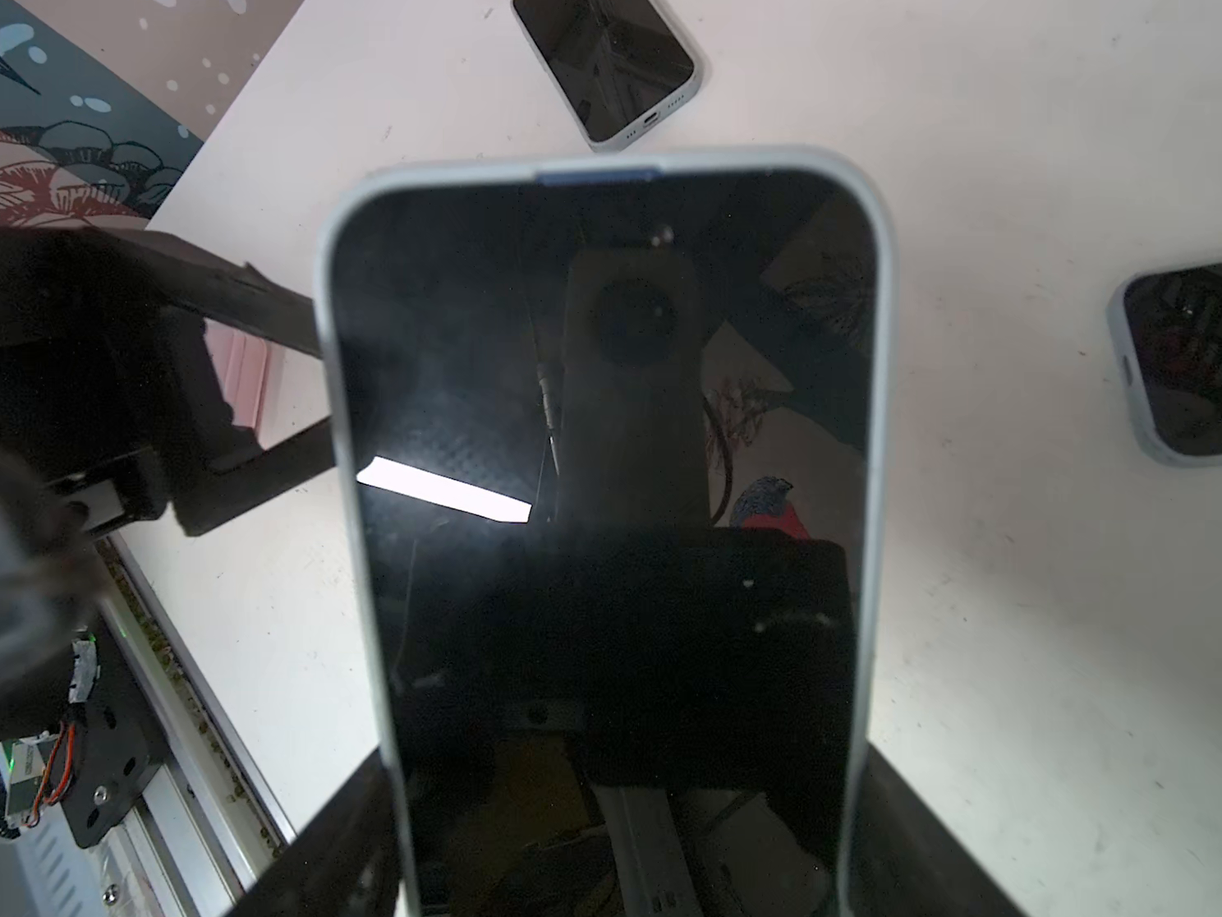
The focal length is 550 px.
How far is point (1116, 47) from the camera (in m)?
0.25
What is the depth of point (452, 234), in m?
0.07
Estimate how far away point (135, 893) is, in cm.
31.8
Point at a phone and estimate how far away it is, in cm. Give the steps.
Pixel: (613, 48)
Edges: (551, 76), (662, 11)
Apparent size = √((662 − 551)² + (76 − 11)²) = 129 px
Real size ≈ 7.4 cm
Distance = focal length × real size ÷ apparent size = 550 × 7.4 ÷ 129 = 31.6 cm
